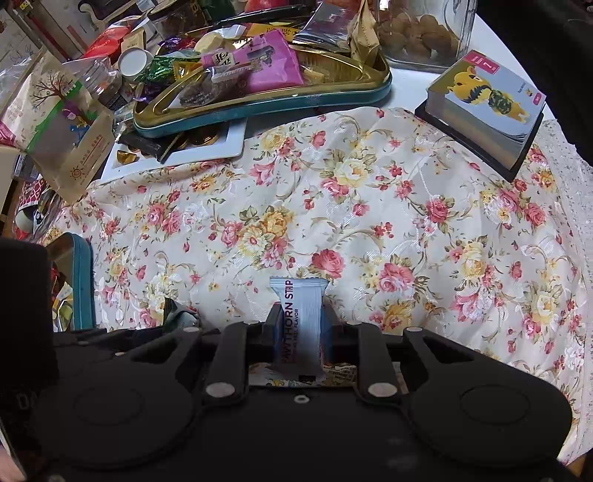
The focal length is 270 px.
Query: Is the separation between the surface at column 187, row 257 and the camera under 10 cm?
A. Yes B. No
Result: B.
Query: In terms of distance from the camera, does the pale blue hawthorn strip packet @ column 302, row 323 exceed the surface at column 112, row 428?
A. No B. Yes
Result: B.
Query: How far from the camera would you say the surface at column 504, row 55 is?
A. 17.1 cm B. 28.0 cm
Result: B.
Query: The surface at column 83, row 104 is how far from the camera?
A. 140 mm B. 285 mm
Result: B.
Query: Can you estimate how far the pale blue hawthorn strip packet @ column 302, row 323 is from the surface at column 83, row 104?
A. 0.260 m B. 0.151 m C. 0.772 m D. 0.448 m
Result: D.
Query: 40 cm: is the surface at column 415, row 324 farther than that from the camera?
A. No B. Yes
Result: A.
